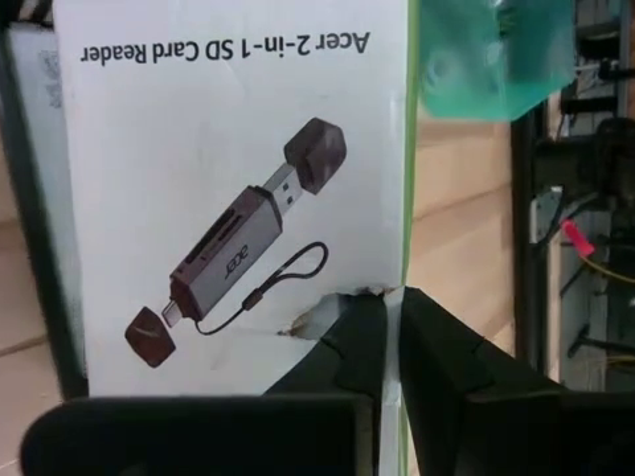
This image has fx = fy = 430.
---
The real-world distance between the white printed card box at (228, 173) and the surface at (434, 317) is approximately 2.3 inches.
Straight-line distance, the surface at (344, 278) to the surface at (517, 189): 17.1 inches.
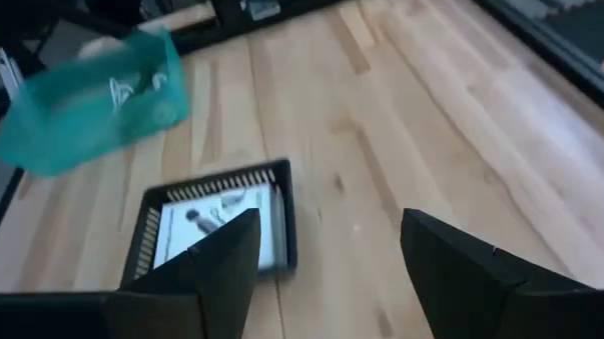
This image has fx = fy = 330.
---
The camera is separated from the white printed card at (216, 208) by 12.7 inches.
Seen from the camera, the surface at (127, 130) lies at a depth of 17.8 inches.
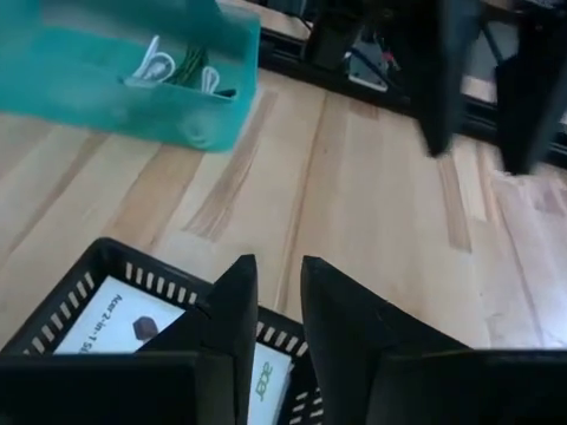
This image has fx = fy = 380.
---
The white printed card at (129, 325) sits 7.9 inches from the camera.
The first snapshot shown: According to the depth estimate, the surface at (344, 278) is 4.0 inches from the camera.
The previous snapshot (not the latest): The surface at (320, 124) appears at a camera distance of 16.0 inches.
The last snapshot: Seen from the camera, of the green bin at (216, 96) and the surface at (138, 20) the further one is the surface at (138, 20).
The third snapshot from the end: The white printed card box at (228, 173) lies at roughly 4.1 inches from the camera.
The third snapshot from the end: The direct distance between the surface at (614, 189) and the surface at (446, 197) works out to 7.4 inches.
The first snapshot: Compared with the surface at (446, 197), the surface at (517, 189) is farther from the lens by 4.0 inches.
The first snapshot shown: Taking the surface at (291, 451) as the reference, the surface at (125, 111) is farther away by 2.9 inches.
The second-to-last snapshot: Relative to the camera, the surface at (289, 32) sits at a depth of 21.7 inches.
